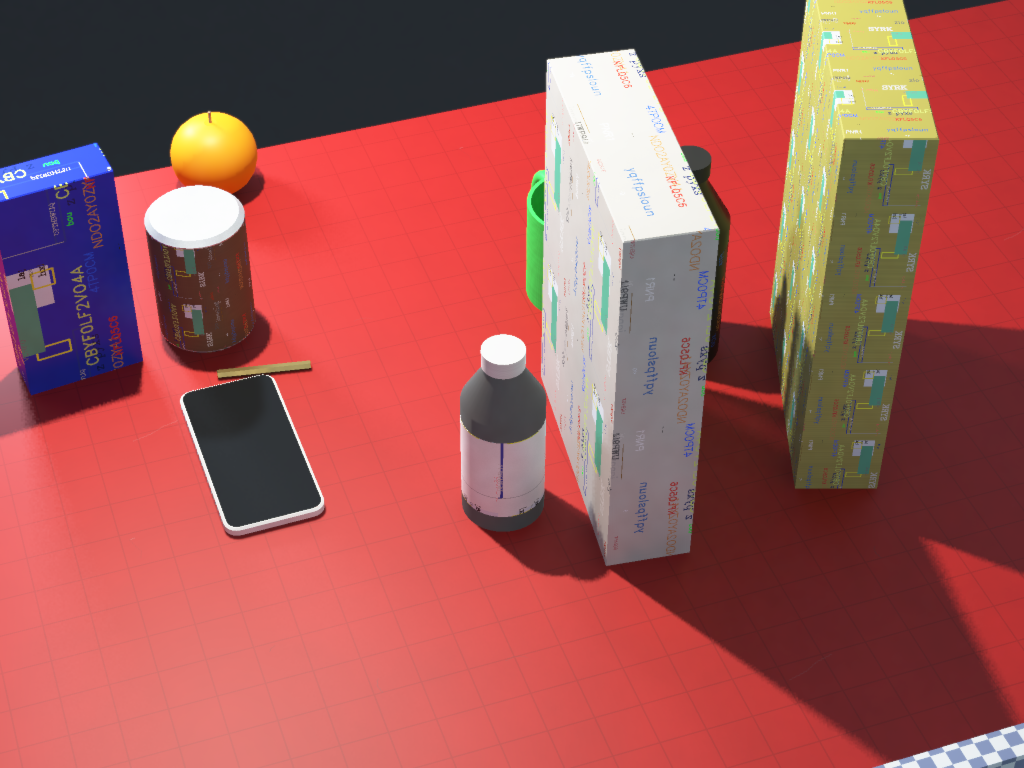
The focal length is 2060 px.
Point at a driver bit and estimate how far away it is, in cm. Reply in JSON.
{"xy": [264, 369], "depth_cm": 155.3}
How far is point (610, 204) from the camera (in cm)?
124.7
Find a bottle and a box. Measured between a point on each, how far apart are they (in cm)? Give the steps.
Bottle: pixel (503, 439), depth ≈ 137.8 cm
Box: pixel (625, 303), depth ≈ 125.4 cm
Difference in the image plane ≈ 11.4 cm
Depth difference = 137.8 - 125.4 = 12.4 cm
Straight-line distance = √(difference in the image plane² + depth difference²) = √(11.4² + 12.4²) = 16.8 cm
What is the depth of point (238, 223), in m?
1.52
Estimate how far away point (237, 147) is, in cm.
167.9
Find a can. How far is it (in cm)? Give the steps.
Pixel: (200, 268)
Opposite edges: (191, 186), (209, 351)
Size in pixels = √((209 - 191)² + (351 - 186)²) = 166 px
True size ≈ 12.6 cm
Depth = focal length × true size / size in pixels = 2060 × 12.6 / 166 = 156.4 cm
